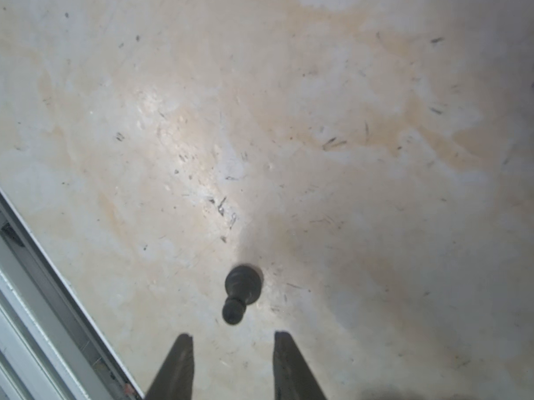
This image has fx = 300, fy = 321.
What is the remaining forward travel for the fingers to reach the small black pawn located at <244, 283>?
24 mm.
